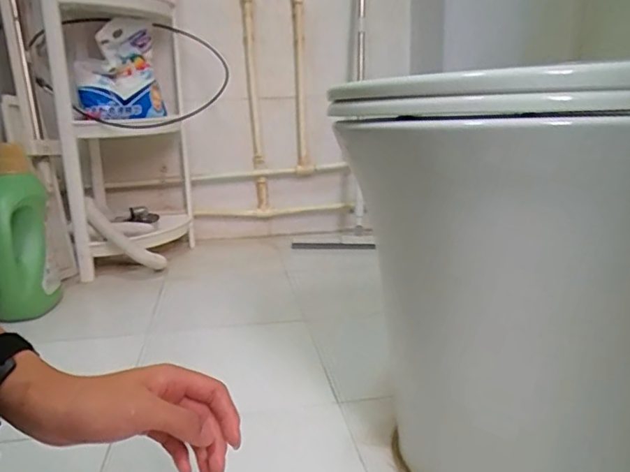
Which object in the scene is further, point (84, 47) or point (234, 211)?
point (234, 211)

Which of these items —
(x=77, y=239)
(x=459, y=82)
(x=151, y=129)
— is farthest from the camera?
(x=151, y=129)

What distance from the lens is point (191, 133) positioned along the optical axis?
1.627 meters

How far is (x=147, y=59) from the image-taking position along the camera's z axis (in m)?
1.396

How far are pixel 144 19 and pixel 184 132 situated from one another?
33.4 cm

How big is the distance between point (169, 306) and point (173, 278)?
0.529 feet

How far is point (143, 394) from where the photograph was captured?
0.377 metres

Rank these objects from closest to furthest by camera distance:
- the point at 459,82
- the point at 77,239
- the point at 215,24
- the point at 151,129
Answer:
the point at 459,82 < the point at 77,239 < the point at 151,129 < the point at 215,24

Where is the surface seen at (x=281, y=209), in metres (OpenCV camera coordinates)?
(-0.109, -0.087, 1.623)

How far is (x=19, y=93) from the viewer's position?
4.127 feet

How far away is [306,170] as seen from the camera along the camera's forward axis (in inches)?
63.31

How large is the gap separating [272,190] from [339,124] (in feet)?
3.826

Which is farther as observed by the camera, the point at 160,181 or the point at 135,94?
the point at 160,181

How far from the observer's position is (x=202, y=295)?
125.0 cm

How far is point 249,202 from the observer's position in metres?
1.645

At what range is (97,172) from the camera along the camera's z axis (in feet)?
4.865

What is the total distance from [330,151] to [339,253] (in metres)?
0.332

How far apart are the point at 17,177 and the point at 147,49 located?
551 mm

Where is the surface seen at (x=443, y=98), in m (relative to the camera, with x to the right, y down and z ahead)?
(0.097, -0.103, 0.378)

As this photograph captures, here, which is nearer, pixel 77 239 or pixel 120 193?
pixel 77 239

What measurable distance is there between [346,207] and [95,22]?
2.975ft

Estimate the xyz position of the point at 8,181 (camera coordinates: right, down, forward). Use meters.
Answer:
(-0.641, -0.115, 1.051)

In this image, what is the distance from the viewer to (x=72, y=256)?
1.338m
